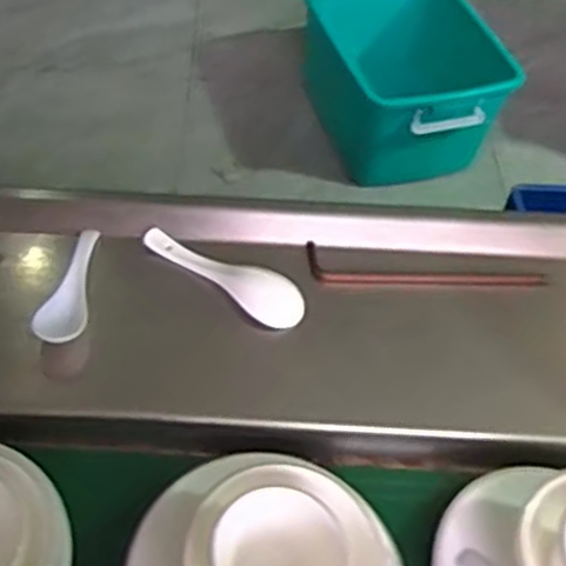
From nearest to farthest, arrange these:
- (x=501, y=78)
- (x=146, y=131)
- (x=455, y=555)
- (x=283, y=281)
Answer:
(x=455, y=555) < (x=283, y=281) < (x=501, y=78) < (x=146, y=131)

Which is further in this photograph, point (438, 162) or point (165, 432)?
point (438, 162)

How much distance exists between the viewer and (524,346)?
629 mm

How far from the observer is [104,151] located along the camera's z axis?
1.972 m

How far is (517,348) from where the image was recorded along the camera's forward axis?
0.627m

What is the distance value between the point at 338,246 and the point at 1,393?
280 millimetres

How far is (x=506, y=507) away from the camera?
1.785ft

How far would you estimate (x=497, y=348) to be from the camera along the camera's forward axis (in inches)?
24.75

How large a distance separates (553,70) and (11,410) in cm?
209.3

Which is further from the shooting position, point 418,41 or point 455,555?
point 418,41

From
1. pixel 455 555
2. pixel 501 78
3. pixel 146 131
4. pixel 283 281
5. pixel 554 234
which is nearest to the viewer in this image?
pixel 455 555

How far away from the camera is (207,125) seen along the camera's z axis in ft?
6.601

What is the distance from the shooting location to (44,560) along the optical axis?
1.514 ft

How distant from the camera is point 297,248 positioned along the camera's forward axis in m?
0.639

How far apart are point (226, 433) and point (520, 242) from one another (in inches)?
11.25

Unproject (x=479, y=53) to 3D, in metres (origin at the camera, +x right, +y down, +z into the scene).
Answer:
(0.443, -0.524, 1.823)

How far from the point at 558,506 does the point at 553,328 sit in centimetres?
16.0

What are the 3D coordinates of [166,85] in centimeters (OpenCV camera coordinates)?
(-30.3, -51.6, 201.4)

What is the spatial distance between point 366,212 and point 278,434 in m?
0.199

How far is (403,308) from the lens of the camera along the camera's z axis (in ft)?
2.096

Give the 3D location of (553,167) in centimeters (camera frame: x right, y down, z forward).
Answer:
(67.6, -29.7, 207.0)

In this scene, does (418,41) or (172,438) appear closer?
(172,438)

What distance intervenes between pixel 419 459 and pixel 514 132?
167.3 centimetres
